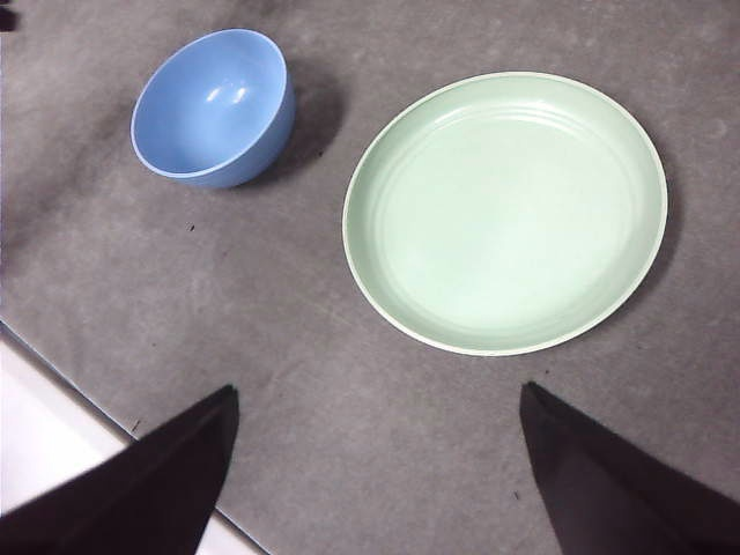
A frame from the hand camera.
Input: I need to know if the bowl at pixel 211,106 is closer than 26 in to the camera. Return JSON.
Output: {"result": true}
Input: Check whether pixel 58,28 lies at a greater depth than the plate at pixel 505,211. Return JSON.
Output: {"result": true}
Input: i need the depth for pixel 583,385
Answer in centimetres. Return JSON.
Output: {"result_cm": 30.3}
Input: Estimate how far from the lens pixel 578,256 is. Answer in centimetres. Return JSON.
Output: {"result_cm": 32.7}
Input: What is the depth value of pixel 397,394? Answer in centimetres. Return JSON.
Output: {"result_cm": 33.3}
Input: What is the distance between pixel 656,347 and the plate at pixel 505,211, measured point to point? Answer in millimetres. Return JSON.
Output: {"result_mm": 125}
